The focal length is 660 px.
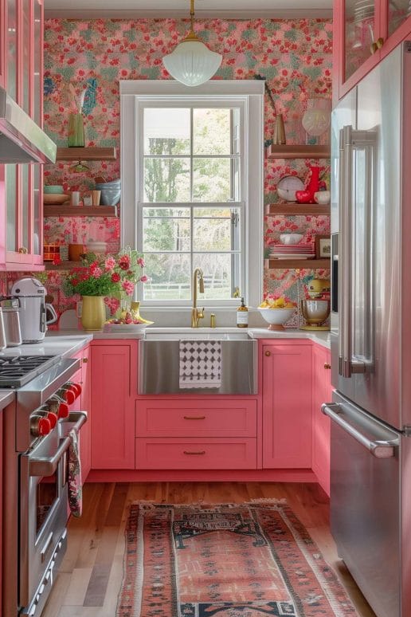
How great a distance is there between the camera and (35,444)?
2.06m

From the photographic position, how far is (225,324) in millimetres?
4428

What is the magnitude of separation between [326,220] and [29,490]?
3.01m

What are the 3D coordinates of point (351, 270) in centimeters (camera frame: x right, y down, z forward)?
(50, -13, 225)

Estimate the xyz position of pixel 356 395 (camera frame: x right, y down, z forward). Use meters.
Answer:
(0.54, 0.31, 2.38)

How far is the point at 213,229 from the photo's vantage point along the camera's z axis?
4512mm

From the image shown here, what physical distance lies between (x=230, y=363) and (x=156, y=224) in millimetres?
1235

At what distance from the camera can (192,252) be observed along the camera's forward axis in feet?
14.7

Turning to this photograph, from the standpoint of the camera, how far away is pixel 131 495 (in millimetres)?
3666

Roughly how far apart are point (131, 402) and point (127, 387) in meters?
0.09

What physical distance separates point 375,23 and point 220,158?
2.26 metres

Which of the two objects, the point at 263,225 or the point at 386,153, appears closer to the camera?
the point at 386,153

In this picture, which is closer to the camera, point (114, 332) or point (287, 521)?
point (287, 521)

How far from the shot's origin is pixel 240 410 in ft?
12.6

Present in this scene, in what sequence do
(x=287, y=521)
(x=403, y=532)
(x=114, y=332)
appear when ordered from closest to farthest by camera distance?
1. (x=403, y=532)
2. (x=287, y=521)
3. (x=114, y=332)

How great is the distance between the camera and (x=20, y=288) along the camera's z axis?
3451 millimetres

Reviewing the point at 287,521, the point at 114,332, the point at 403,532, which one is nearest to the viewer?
the point at 403,532

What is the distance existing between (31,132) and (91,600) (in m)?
1.76

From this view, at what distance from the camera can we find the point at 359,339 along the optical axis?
2252mm

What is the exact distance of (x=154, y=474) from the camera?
3875 millimetres

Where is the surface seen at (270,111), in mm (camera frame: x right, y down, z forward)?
(439, -1334, 4394)

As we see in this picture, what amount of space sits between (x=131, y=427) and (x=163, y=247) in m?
1.30

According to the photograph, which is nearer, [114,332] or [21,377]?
[21,377]
